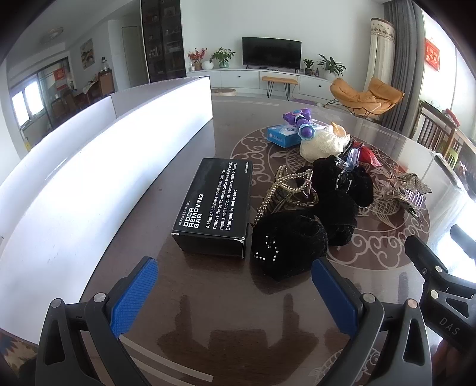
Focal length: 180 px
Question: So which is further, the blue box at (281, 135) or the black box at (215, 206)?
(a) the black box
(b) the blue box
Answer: (b) the blue box

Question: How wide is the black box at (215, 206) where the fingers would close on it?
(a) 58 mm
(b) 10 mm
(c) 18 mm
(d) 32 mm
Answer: (a) 58 mm

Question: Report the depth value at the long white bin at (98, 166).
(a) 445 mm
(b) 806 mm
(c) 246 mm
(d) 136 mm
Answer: (d) 136 mm

